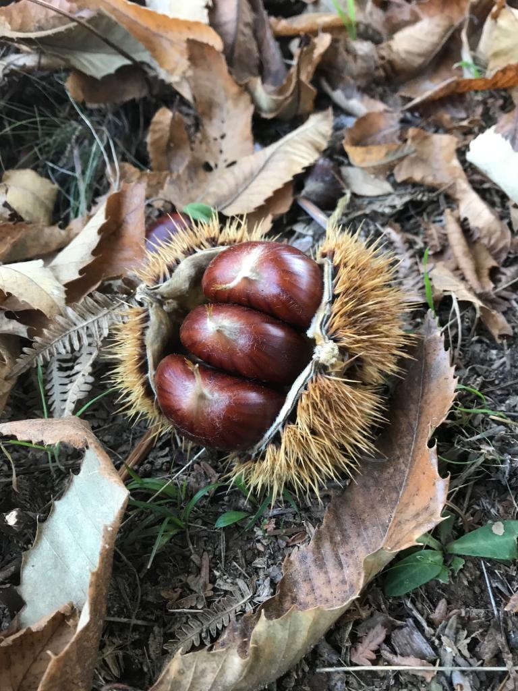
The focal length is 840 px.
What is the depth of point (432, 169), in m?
0.260
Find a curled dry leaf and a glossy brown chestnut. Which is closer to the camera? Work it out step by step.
Curled dry leaf: pixel (268, 169), depth: about 26.1 cm
Glossy brown chestnut: pixel (246, 343), depth: about 19.8 cm
Depths: 19.8 < 26.1
Closer: glossy brown chestnut
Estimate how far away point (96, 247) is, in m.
0.241
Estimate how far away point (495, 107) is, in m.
0.265
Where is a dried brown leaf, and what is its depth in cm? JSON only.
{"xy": [454, 183], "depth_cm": 25.5}
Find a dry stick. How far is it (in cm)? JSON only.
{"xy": [138, 453], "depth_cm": 22.4}
